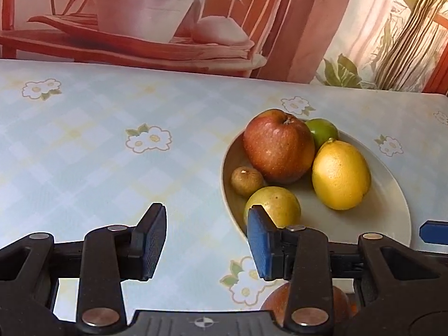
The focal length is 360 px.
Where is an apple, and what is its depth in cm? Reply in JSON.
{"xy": [279, 146], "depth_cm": 27.9}
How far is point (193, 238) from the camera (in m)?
0.254
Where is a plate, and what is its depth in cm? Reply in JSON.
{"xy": [382, 213], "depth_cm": 29.6}
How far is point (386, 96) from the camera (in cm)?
48.9
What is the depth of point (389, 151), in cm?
38.4
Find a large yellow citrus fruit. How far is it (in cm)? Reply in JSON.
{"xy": [339, 168], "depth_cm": 27.1}
